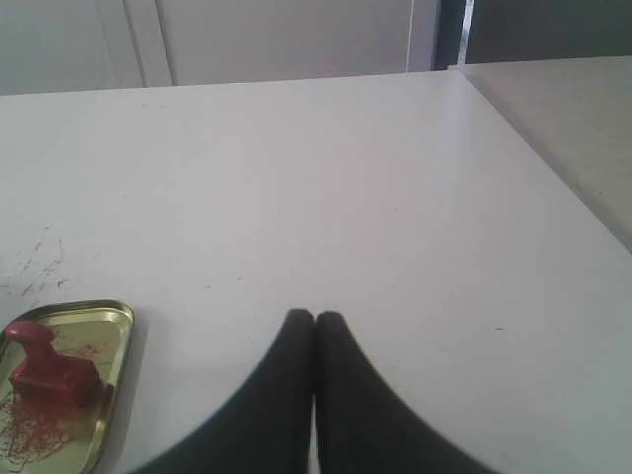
(1) Depth-wise, which is further back, the point at <506, 132> or the point at <39, 57>?
Solution: the point at <39, 57>
(2) In terms of distance from the camera, by what margin does the point at <239, 280> exceed the point at <217, 430>?
Solution: ~31.5 centimetres
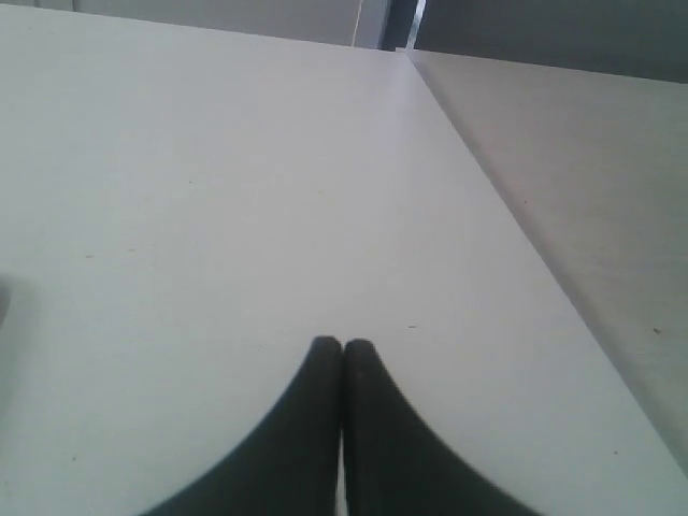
(3) Depth-wise, which is further back, the point at <40, 55> or the point at <158, 362>?
Solution: the point at <40, 55>
